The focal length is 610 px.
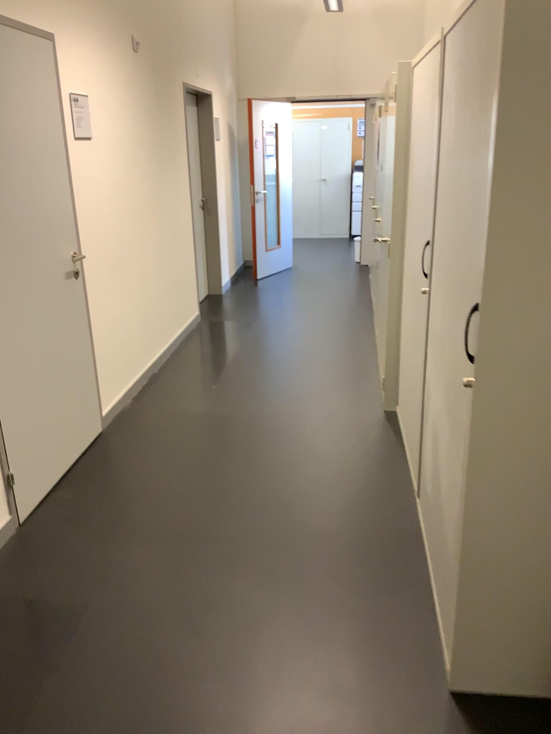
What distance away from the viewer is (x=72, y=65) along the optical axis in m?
3.04

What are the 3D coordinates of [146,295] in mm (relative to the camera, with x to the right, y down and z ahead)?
(-904, -450, 4316)

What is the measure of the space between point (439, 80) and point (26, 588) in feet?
7.80

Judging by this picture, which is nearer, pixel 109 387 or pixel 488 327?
pixel 488 327

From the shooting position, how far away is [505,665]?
1.75m

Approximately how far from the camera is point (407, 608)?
2115mm

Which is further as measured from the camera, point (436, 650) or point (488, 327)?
point (436, 650)

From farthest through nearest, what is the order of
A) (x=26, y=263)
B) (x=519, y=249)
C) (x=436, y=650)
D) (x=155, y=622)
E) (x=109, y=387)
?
(x=109, y=387)
(x=26, y=263)
(x=155, y=622)
(x=436, y=650)
(x=519, y=249)

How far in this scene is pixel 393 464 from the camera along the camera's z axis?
3.04m

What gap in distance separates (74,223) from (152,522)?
5.04 feet

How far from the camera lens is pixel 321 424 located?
351 centimetres

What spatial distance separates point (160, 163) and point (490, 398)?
365 cm

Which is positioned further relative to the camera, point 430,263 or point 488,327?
point 430,263

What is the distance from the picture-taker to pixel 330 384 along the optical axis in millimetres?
4066

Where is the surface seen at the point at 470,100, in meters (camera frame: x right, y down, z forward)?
(0.48, -0.63, 1.48)

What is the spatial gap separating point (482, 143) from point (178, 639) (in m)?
1.73

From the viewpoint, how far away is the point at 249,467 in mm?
3059

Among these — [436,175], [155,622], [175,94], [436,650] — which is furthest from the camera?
[175,94]

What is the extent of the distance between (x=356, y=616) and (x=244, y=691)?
47cm

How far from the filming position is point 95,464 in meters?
3.11

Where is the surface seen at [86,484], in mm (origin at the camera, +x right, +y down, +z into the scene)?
(-901, 602, 2922)

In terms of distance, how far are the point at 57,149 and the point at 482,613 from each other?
8.55 ft

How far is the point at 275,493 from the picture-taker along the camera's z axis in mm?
2824
